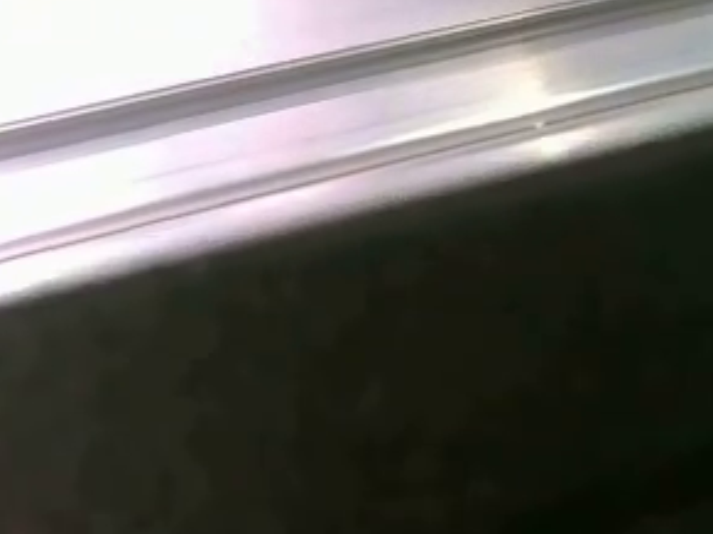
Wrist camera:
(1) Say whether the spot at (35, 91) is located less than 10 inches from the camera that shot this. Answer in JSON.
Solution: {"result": true}
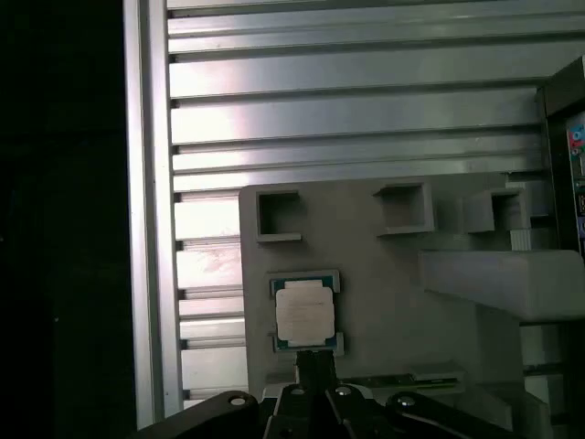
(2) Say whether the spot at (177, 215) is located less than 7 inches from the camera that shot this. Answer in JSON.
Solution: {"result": false}
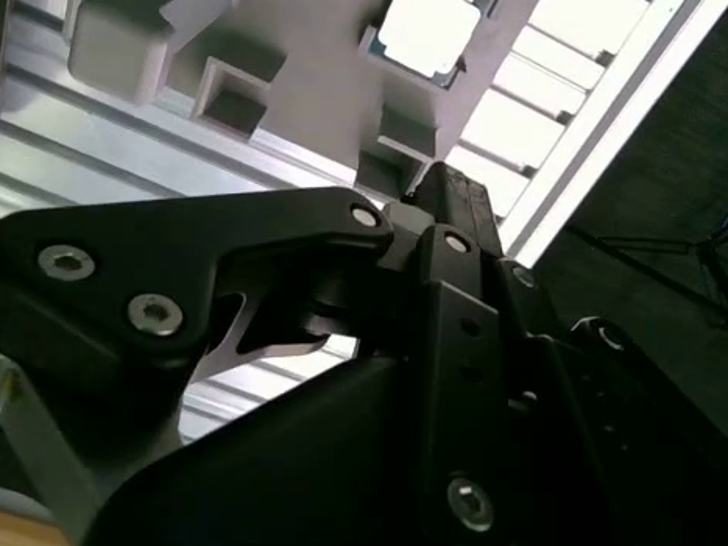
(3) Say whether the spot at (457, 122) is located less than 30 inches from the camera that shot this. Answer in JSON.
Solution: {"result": true}
